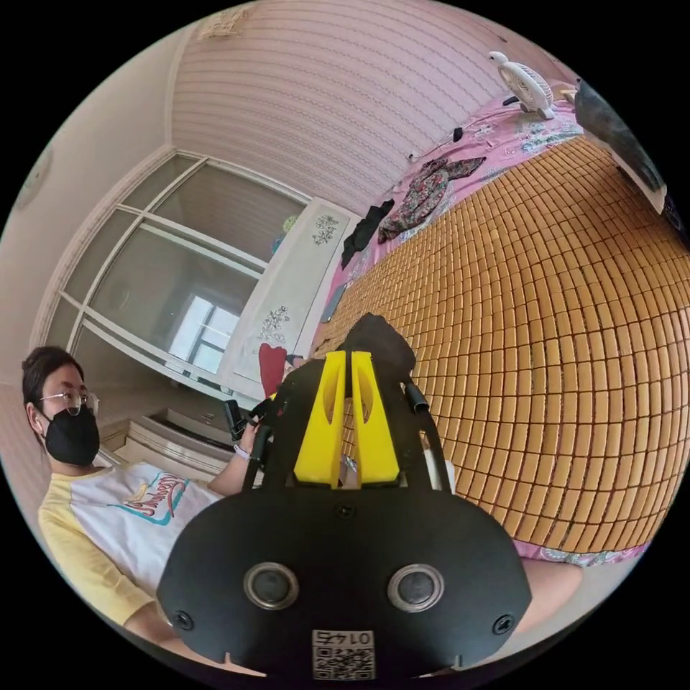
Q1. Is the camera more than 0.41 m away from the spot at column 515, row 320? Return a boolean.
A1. False

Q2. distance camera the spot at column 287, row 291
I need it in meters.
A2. 1.29 m.

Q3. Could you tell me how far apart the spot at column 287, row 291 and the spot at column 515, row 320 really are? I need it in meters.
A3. 1.29 m.

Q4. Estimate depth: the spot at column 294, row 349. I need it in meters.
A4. 1.25 m.

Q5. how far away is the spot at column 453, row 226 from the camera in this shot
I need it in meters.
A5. 0.46 m.

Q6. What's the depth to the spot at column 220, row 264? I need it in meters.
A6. 1.32 m.

